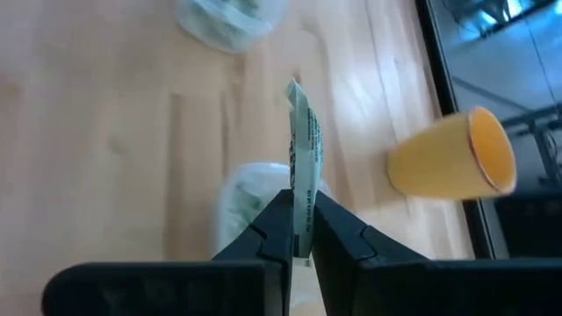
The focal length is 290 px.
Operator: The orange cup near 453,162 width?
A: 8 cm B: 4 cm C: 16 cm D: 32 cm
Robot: A
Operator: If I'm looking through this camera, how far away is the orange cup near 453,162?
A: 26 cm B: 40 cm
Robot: A
